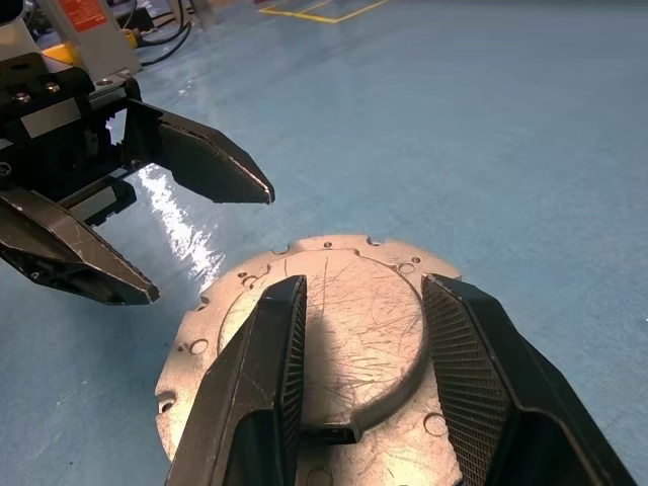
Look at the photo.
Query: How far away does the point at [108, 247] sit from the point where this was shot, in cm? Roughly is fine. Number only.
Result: 10
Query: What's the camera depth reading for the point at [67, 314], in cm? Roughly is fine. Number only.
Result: 22
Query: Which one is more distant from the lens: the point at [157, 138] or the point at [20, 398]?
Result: point at [20, 398]
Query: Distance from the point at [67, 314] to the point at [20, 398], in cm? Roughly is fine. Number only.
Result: 5
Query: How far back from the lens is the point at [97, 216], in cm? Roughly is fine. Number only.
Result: 15
